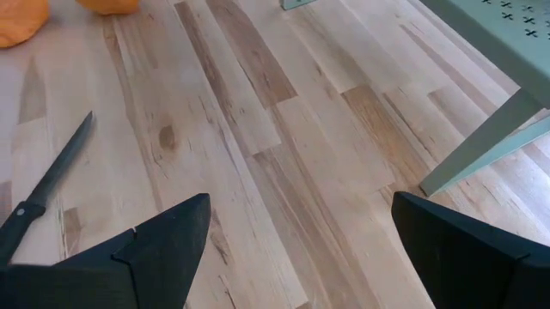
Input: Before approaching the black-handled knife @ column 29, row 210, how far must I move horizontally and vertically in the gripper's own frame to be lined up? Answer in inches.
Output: left: 9.6 in / down: 3.2 in
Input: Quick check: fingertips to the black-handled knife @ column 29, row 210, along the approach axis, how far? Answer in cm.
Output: approximately 12.3 cm
